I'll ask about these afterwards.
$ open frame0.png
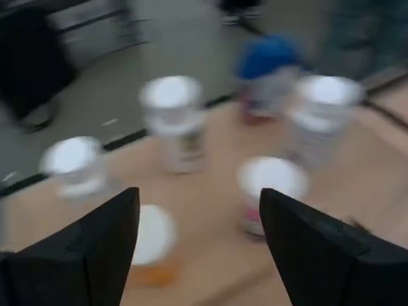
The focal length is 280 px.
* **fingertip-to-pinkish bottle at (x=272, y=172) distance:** 4.1 inches
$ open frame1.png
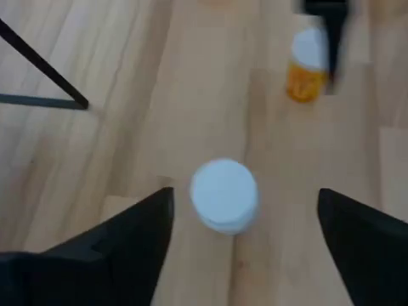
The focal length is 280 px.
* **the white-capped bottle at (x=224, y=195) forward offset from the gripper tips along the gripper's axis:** 2.6 inches
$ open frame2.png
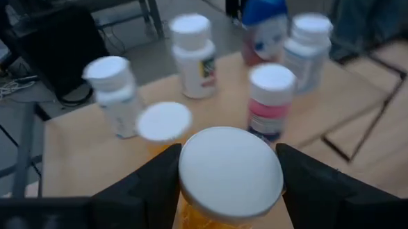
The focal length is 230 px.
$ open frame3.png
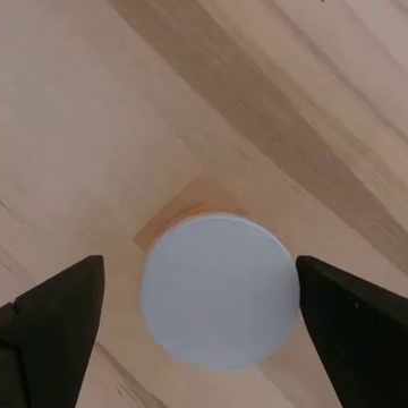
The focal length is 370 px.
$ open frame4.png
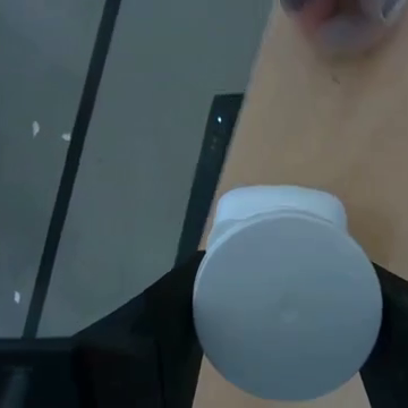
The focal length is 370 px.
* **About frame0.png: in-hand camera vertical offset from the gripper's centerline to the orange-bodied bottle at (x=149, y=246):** 2.6 inches down
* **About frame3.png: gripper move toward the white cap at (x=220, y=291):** 0.1 inches to the right / 0.1 inches down / 0.3 inches back
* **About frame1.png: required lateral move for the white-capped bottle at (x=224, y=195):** left
